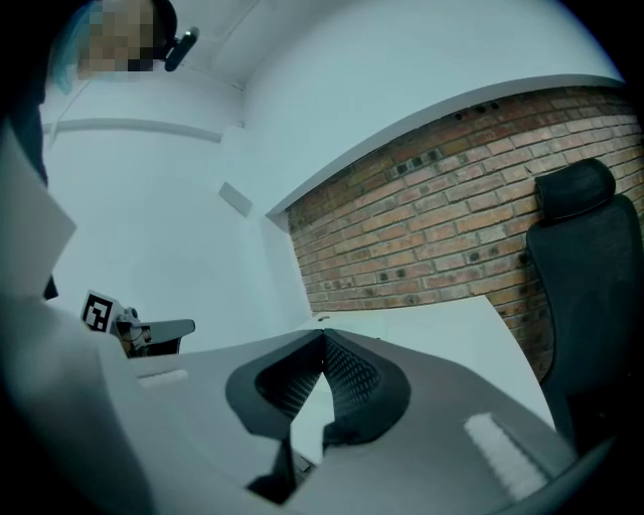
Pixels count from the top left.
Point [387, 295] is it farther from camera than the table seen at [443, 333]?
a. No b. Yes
b
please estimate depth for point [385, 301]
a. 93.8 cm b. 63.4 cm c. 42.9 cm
b
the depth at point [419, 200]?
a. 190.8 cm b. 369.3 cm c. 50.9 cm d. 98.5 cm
c
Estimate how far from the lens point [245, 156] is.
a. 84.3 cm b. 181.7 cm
a
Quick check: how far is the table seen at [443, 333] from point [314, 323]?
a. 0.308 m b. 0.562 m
b
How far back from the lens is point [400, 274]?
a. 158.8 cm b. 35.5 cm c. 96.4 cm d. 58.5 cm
d
